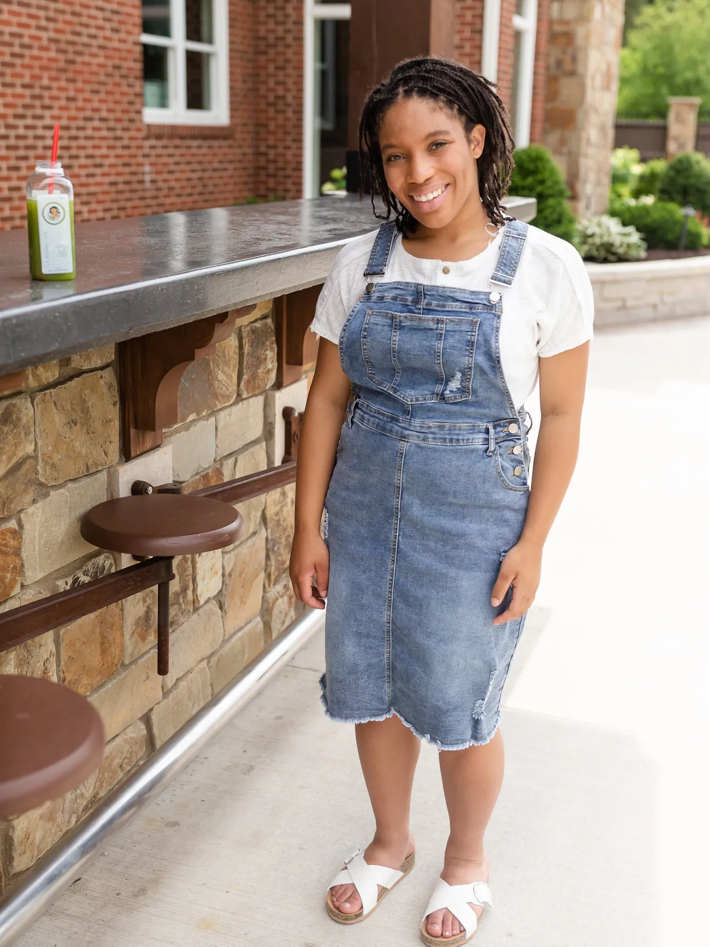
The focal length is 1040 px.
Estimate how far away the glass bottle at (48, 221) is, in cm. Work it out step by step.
Edge pixels: (49, 161), (52, 280)
True span ~ 19.2 cm
Span in pixels = sqrt((52 - 49)**2 + (280 - 161)**2) = 119 px
Depth = focal length * true span / span in pixels = 1040 * 19.2 / 119 = 167.8 cm
